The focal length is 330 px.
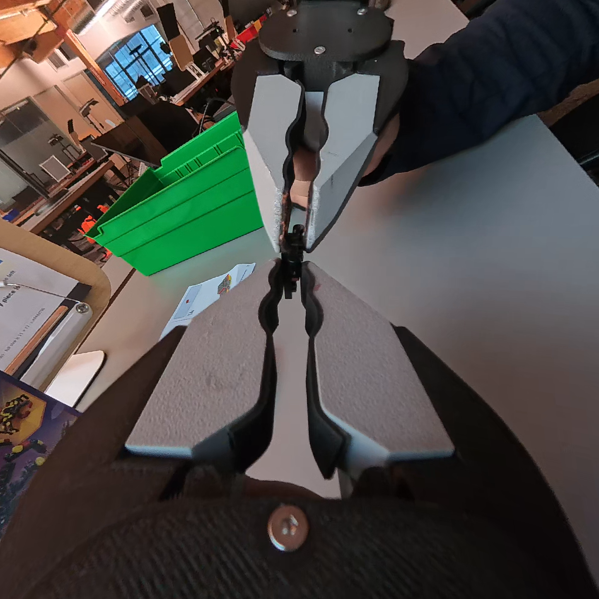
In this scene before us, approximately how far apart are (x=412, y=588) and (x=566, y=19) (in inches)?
15.39

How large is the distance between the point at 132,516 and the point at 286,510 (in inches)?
0.94

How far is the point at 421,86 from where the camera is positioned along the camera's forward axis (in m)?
0.273

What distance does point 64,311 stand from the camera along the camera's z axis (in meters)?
0.347

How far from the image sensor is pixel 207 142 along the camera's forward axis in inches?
21.53

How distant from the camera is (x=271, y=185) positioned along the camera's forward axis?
5.68 inches

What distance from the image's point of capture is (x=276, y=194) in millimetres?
142

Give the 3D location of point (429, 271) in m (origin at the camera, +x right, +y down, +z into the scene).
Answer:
(0.091, -0.021, 0.237)

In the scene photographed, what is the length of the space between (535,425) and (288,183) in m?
0.150

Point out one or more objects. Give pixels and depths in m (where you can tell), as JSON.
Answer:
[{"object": "dark sleeve", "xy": [519, 78], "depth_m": 0.274}, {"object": "green bin", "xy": [187, 207], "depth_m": 0.408}, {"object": "booklet", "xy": [213, 293]}, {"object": "grey table", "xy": [519, 284], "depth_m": 0.196}]

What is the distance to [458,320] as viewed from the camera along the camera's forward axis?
0.200 metres

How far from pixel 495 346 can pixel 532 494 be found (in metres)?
0.136

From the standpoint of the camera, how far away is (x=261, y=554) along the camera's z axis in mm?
48

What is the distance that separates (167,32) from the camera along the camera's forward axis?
280.7cm

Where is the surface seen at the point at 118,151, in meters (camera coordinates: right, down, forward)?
(-0.444, -0.366, 0.801)
